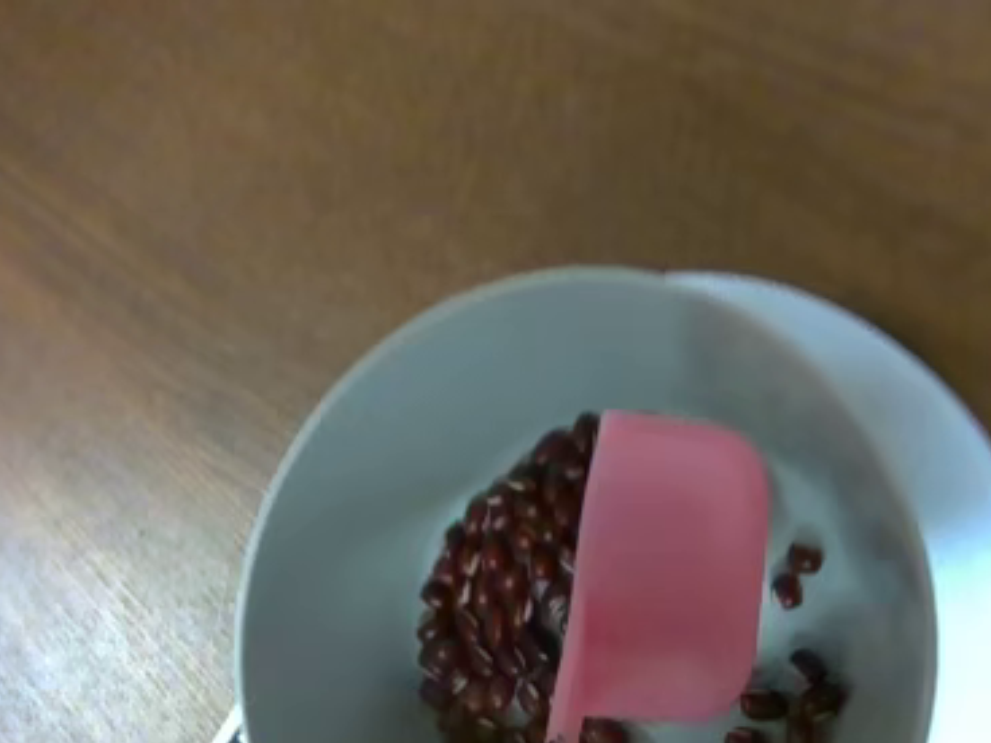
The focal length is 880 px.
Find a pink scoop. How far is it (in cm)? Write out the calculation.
Pixel: (661, 647)
Endpoints: (647, 718), (694, 423)
Apparent span = √((694 − 647)² + (718 − 423)²) = 299 px
Actual span ≈ 3.9 cm
Distance from the camera = focal length × actual span ÷ apparent span = 880 × 3.9 ÷ 299 = 11.5 cm
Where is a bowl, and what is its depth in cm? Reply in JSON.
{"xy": [731, 351], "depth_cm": 14.8}
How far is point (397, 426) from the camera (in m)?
0.173
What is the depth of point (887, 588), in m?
0.138
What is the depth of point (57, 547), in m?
0.305
